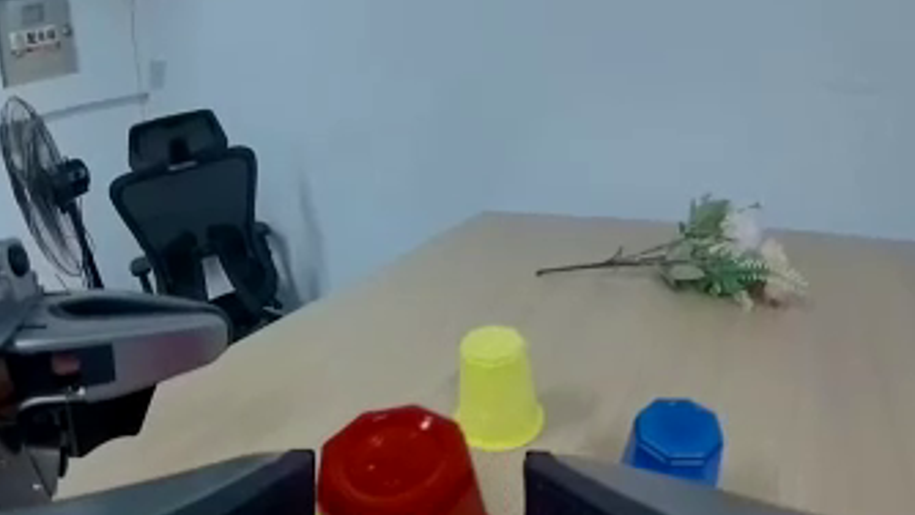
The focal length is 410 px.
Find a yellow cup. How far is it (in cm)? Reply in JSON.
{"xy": [499, 412], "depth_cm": 29.5}
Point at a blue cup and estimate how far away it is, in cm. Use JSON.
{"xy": [675, 436], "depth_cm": 18.5}
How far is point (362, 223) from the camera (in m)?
1.451
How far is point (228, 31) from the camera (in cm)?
161.6
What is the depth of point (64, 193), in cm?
139.8
